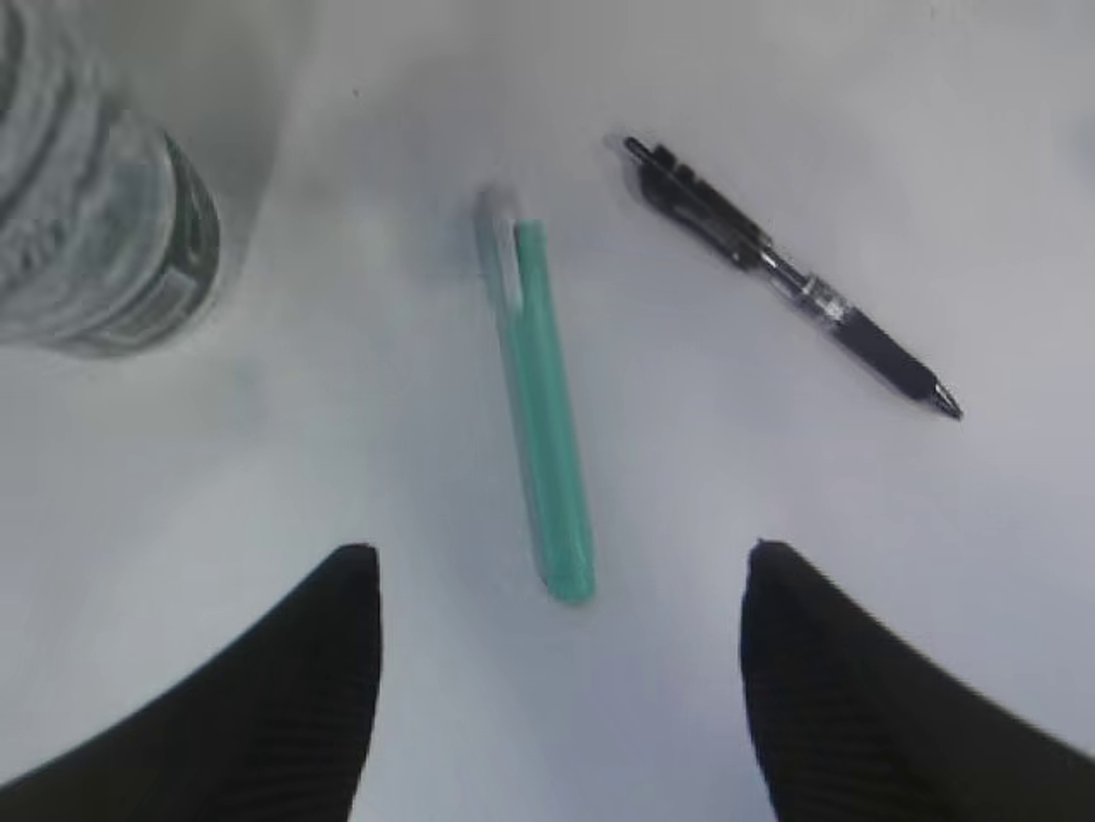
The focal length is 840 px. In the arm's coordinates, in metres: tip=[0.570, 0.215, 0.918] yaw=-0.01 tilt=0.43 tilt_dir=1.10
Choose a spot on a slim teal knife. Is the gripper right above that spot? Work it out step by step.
Slim teal knife: pixel (544, 413)
Going straight down, the gripper lands at: (465, 492)
Error right in the picture ≈ 0.023 m
Error up in the picture ≈ 0.024 m
Picture right, in the arm's axes = (cos(yaw), sin(yaw)) = (cos(-0.01), sin(-0.01)) = (1.000, -0.010)
Picture up, in the arm's axes = (-sin(yaw), cos(yaw)) = (0.010, 1.000)
Move = error right * picture right + error up * picture up = 0.023 * (1.000, -0.010) + 0.024 * (0.010, 1.000) = (0.023, 0.024) m
New position = tip + move = (0.570, 0.215) + (0.023, 0.024) = (0.593, 0.239) m
Distance to move = sqrt(0.023^2 + 0.024^2) = 0.033 m
Lined up (within 0.02 m)? 0.033 >= 0.02, so no
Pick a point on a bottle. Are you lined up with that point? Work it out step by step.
Bottle: pixel (94, 225)
Going straight down, the gripper lands at: (465, 492)
Error right in the picture ≈ -0.072 m
Error up in the picture ≈ 0.056 m
Picture right, in the arm's axes = (cos(yaw), sin(yaw)) = (cos(-0.01), sin(-0.01)) = (1.000, -0.010)
Picture up, in the arm's axes = (-sin(yaw), cos(yaw)) = (0.010, 1.000)
Move = error right * picture right + error up * picture up = -0.072 * (1.000, -0.010) + 0.056 * (0.010, 1.000) = (-0.071, 0.057) m
New position = tip + move = (0.570, 0.215) + (-0.071, 0.057) = (0.499, 0.272) m
Distance to move = sqrt((-0.071)^2 + 0.057^2) = 0.091 m
Lined up (within 0.02 m)? 0.091 >= 0.02, so no
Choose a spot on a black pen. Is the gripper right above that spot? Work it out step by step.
Black pen: pixel (779, 283)
Going straight down, the gripper lands at: (465, 492)
Error right in the picture ≈ 0.103 m
Error up in the picture ≈ 0.068 m
Picture right, in the arm's axes = (cos(yaw), sin(yaw)) = (cos(-0.01), sin(-0.01)) = (1.000, -0.010)
Picture up, in the arm's axes = (-sin(yaw), cos(yaw)) = (0.010, 1.000)
Move = error right * picture right + error up * picture up = 0.103 * (1.000, -0.010) + 0.068 * (0.010, 1.000) = (0.104, 0.067) m
New position = tip + move = (0.570, 0.215) + (0.104, 0.067) = (0.674, 0.282) m
Distance to move = sqrt(0.104^2 + 0.067^2) = 0.124 m
Lined up (within 0.02 m)? 0.124 >= 0.02, so no
